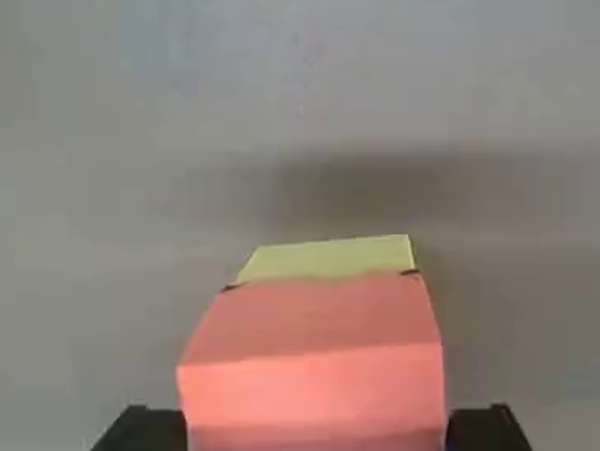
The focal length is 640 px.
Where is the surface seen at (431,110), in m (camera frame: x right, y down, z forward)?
(0.052, -0.045, 0.244)

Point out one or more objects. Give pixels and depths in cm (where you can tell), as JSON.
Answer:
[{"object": "yellow cube", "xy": [325, 258]}, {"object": "red cube", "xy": [325, 410], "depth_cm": 13.1}]

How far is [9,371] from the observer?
0.286m

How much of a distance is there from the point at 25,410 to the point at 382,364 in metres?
0.218

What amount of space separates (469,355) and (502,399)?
0.084 ft

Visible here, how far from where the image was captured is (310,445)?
0.132m

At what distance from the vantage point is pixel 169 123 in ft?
0.838

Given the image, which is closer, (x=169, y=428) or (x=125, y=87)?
(x=169, y=428)

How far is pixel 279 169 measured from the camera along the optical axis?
10.04 inches

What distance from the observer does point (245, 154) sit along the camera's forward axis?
255 millimetres

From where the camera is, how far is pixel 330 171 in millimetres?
253

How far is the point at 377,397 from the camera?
5.08 inches

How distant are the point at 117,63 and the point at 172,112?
0.092 feet

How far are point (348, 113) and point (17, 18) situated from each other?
13.2 cm

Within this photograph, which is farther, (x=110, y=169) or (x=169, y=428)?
(x=110, y=169)

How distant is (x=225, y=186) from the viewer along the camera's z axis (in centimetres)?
25.9

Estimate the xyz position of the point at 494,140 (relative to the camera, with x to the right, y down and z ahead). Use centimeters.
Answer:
(7.7, -3.4, 24.4)

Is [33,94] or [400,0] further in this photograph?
[33,94]
